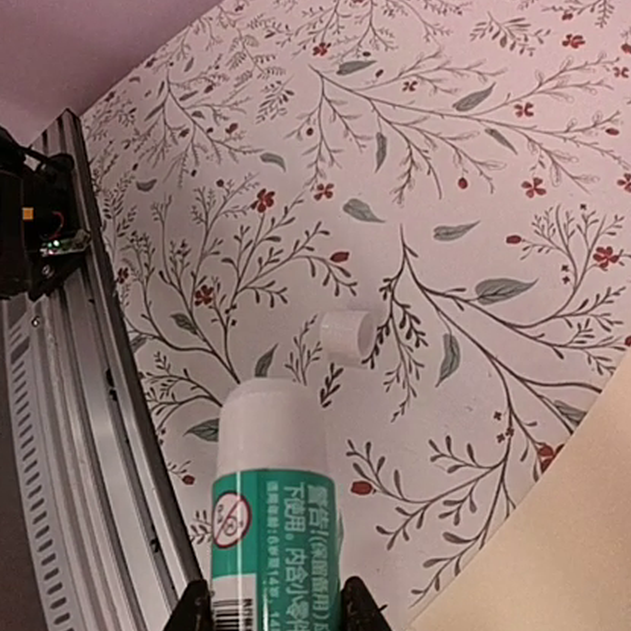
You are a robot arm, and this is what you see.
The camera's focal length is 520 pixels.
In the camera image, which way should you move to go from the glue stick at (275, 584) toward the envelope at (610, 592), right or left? right
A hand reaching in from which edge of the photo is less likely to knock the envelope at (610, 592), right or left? left
